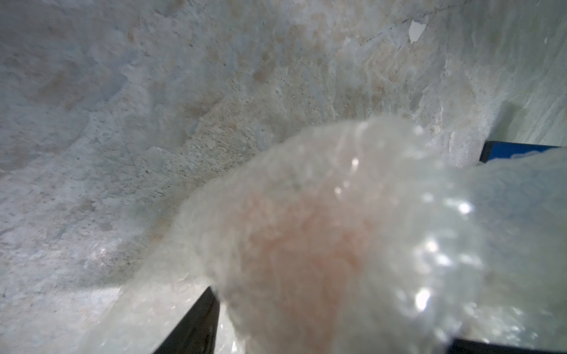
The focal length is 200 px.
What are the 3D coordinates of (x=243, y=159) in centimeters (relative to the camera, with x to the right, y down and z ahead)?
(-2.4, -1.2, 12.9)

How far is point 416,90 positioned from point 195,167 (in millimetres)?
195

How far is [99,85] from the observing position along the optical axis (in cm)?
9.3

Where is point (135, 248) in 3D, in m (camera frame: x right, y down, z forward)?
(-0.084, 0.038, 0.116)

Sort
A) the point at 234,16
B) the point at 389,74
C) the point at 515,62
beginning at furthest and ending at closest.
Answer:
the point at 515,62
the point at 389,74
the point at 234,16

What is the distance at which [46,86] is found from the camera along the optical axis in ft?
0.281

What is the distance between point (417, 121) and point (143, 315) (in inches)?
10.37

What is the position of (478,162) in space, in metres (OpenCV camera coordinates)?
(0.256, -0.020, 0.254)

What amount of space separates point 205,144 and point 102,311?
0.362 feet

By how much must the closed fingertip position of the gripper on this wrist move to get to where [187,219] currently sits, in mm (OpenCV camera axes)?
(-58, -27, 29)

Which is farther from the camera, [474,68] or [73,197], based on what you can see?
[474,68]

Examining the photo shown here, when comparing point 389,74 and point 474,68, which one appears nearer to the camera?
point 389,74

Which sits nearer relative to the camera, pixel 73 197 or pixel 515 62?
pixel 73 197

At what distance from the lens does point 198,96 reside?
0.110 metres

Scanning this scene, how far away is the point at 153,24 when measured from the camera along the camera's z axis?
9.5 cm

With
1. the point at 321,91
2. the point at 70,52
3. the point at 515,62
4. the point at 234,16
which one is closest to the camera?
the point at 70,52

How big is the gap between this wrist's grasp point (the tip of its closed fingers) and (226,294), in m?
0.040

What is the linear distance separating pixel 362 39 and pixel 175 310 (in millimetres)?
221

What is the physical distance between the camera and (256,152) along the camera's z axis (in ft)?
0.429

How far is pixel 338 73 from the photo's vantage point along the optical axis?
5.56 inches

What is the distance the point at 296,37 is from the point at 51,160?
5.57 inches

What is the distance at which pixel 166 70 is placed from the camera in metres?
0.102

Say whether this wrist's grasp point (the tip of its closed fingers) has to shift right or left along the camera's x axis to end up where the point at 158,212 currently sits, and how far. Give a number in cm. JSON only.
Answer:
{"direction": "left", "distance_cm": 7.1}

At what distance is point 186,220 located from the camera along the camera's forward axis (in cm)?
12.4

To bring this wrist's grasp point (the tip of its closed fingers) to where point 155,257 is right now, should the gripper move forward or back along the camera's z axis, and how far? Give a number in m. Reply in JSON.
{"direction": "forward", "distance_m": 0.026}

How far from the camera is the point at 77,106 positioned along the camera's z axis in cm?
9.1
